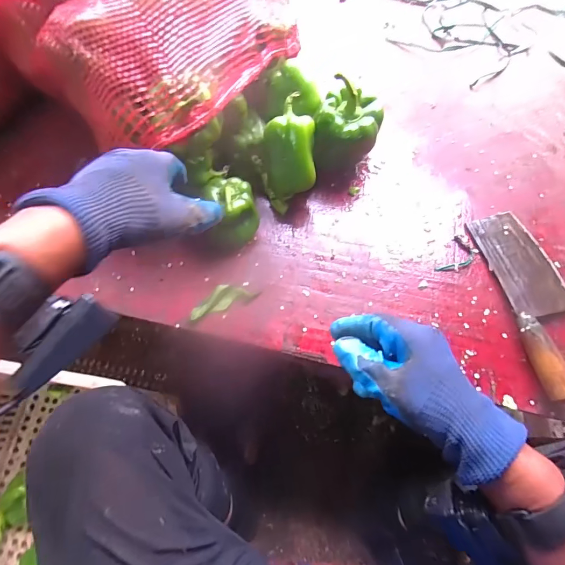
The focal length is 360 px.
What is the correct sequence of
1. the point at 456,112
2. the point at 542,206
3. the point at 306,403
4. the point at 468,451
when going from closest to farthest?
the point at 468,451
the point at 542,206
the point at 456,112
the point at 306,403

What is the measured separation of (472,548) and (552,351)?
0.24 metres

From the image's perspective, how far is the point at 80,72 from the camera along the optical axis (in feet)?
1.16

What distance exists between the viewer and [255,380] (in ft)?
2.52

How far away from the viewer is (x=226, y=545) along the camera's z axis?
37.4 centimetres

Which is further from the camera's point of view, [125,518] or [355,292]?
[355,292]

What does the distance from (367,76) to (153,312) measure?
517mm

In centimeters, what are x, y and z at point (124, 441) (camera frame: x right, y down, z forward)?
(-13.6, 13.7, 31.2)

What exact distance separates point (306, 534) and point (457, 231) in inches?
23.65

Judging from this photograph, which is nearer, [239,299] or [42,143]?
[239,299]

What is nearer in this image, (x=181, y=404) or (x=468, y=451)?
(x=468, y=451)

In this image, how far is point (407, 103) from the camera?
1.946 feet

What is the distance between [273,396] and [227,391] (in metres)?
0.10

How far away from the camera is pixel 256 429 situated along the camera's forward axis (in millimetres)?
743

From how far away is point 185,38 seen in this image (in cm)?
36.8

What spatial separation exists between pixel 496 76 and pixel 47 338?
727 mm

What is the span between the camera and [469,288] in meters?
0.47

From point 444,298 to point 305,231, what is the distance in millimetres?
205

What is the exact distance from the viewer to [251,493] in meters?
0.70

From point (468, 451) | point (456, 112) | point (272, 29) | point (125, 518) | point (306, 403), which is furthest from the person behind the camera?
point (306, 403)

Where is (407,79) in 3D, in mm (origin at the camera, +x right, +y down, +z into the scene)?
(209, -340, 608)

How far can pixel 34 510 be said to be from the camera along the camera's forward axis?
290mm

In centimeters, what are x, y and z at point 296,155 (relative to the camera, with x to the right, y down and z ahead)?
(1.8, -16.2, 46.2)
